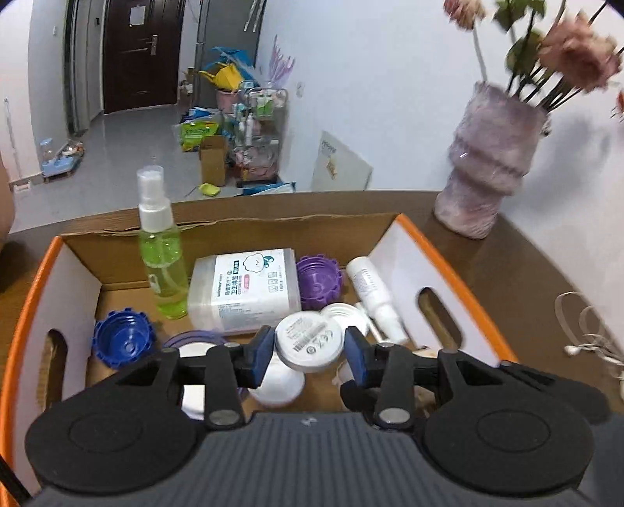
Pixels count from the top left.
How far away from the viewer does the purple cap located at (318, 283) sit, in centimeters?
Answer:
~25.7 cm
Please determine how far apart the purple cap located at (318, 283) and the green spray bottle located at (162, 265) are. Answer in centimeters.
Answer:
~13.2 cm
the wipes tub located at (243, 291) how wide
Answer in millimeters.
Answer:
~82 mm
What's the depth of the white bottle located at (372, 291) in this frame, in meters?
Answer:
~0.261 m
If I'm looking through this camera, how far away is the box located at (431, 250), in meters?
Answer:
~0.247 m
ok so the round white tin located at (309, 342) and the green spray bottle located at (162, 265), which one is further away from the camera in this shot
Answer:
The green spray bottle
